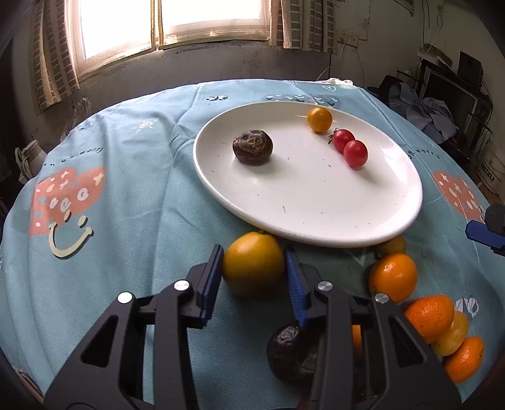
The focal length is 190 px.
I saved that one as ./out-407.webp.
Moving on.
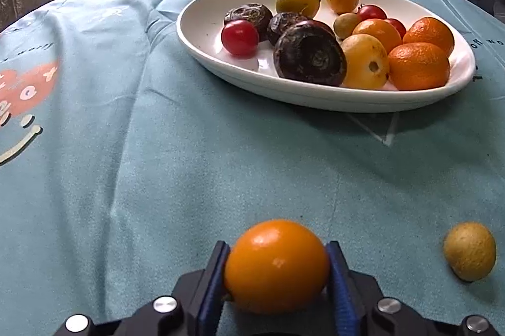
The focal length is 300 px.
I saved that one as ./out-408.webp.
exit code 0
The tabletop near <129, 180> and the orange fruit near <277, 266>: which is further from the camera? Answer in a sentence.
The tabletop is the more distant one.
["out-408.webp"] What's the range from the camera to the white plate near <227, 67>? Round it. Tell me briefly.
Close to 16 centimetres.
